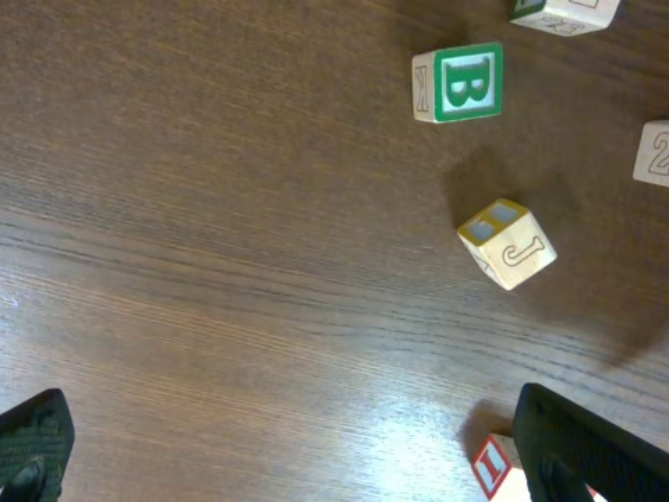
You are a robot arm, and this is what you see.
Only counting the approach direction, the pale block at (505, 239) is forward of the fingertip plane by 12.8cm.
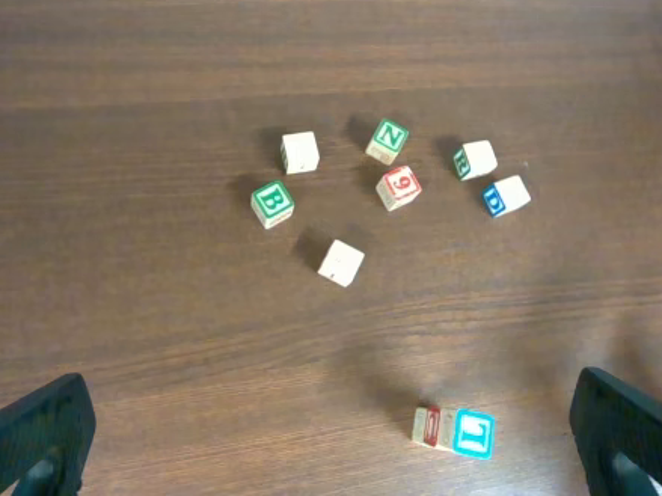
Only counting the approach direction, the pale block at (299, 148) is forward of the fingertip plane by 38.6cm.
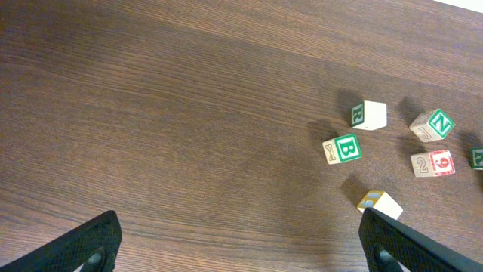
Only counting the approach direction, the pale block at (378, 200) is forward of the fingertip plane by 15.5cm.
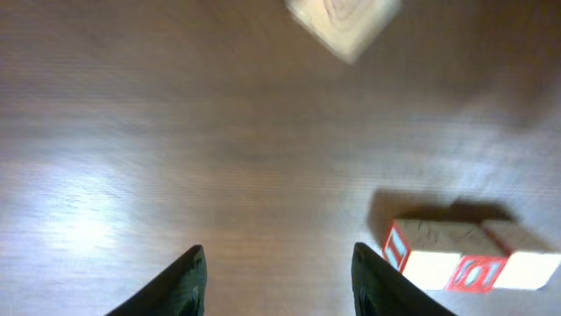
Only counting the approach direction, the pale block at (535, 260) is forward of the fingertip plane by 5.5cm.
